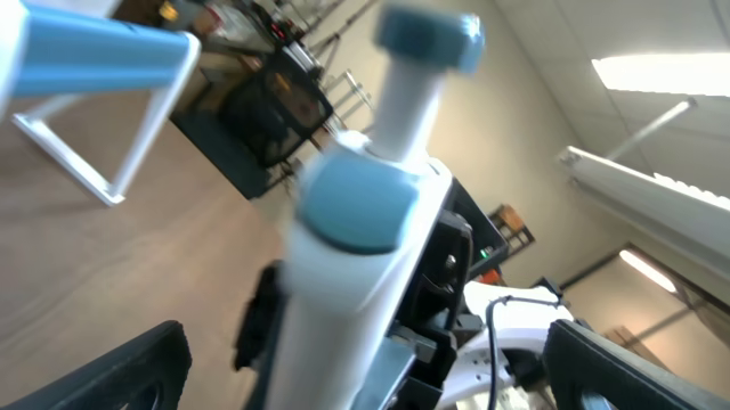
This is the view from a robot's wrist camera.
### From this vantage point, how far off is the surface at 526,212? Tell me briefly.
Maybe 4.49m.

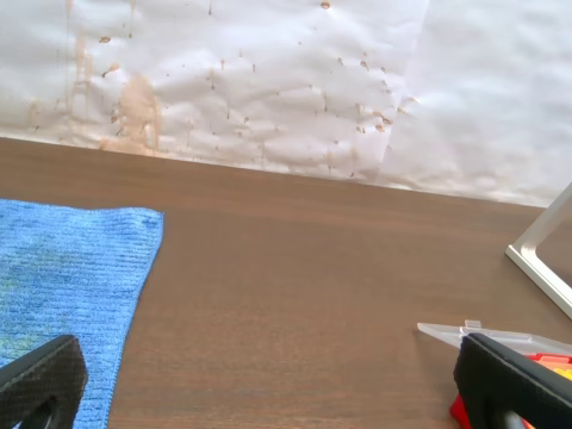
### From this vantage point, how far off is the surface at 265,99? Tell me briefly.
Maybe 0.58m.

